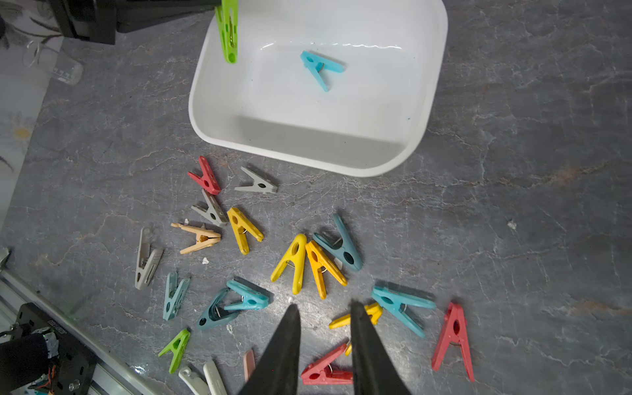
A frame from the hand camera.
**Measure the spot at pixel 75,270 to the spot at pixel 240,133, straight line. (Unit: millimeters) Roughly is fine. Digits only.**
366

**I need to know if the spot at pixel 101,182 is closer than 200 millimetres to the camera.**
nope

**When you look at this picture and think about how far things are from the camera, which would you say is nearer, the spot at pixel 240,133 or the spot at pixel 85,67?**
spot at pixel 240,133

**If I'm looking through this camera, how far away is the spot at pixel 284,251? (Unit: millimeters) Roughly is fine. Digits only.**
260

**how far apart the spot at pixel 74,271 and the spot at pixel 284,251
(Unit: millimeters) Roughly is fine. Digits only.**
388

